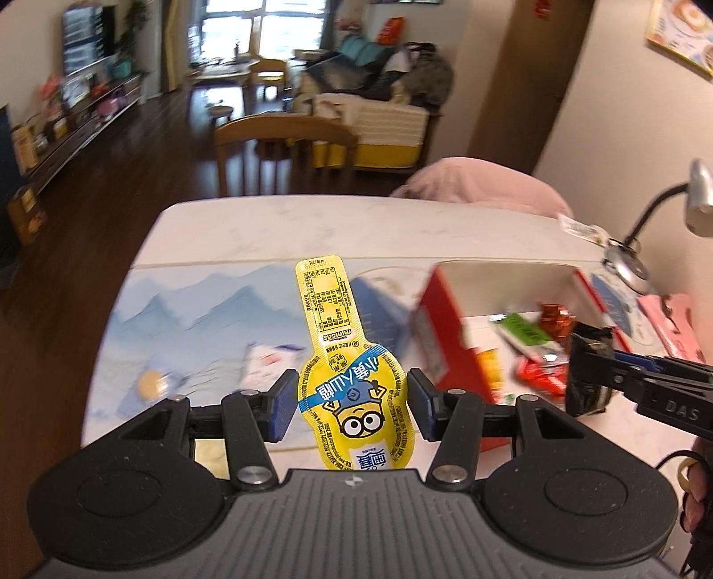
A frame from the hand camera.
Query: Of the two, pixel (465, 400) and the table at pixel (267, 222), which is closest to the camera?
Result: pixel (465, 400)
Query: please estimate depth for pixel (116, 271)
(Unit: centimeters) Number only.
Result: 135.1
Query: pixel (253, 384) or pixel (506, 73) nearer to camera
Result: pixel (253, 384)
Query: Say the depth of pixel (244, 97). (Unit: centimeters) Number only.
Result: 281.9
